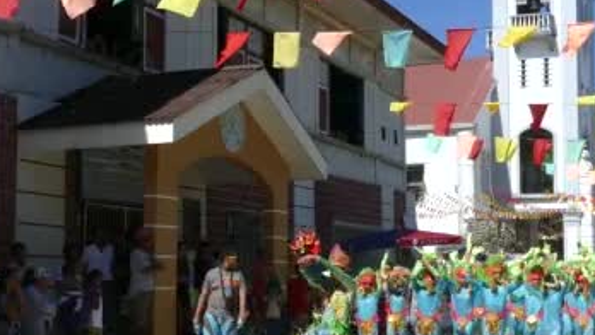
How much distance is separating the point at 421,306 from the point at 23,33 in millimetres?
6089

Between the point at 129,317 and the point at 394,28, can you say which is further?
the point at 394,28

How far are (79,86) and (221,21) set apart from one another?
14.2 feet

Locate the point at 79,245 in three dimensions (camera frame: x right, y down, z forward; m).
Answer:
(-2.77, 0.99, 13.99)

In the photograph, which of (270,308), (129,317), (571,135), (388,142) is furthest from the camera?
(571,135)

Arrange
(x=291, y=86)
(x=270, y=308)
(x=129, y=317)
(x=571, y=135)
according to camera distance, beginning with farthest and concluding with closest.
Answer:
(x=571, y=135) → (x=291, y=86) → (x=270, y=308) → (x=129, y=317)

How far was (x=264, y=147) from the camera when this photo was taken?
15.5 metres

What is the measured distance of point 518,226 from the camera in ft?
152

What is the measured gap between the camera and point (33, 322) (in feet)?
37.3

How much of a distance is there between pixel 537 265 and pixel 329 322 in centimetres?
534

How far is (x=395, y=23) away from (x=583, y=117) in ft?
86.3

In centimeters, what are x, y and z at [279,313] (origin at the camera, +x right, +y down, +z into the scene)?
(-27, 220, 1635)

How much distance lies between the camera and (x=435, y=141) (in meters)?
22.5

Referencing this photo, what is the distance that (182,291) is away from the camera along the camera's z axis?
14843 mm

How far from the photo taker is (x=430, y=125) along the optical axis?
137ft

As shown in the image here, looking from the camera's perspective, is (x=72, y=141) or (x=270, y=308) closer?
(x=72, y=141)

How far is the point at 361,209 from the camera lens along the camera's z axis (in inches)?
916

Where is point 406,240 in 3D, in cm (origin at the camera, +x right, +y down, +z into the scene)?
(205, 137, 2028)

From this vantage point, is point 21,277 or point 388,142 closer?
point 21,277

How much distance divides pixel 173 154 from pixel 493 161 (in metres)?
33.8

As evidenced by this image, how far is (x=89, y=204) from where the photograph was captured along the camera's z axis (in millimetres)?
14320

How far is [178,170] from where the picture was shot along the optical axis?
13.4m

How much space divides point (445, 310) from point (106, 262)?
4.67 metres
